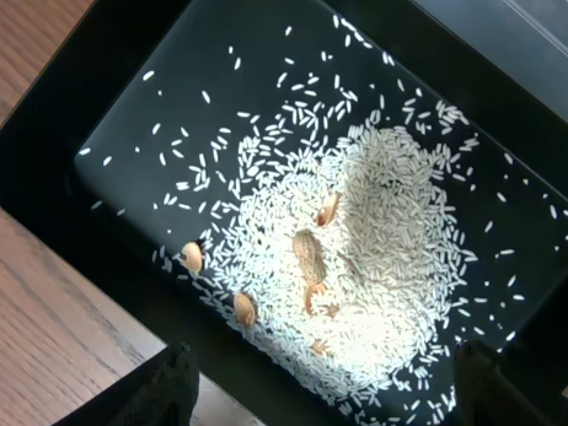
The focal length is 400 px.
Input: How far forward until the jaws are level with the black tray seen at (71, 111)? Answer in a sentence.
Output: The black tray seen at (71, 111) lies ahead of the gripper tips, along the gripper axis, by 13.3 centimetres.
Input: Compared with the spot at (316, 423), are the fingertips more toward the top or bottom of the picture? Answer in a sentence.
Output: The fingertips are closer to the top edge than the spot at (316, 423).
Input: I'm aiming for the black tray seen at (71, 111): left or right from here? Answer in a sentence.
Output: To center on the black tray seen at (71, 111), the arm must translate left.
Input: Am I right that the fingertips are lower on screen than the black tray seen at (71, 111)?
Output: Yes.
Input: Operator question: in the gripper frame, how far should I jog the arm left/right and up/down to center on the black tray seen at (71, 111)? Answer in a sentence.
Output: The alignment correction needed for the black tray seen at (71, 111) in the end effector's frame is 12.5 centimetres left and 3.5 centimetres up.
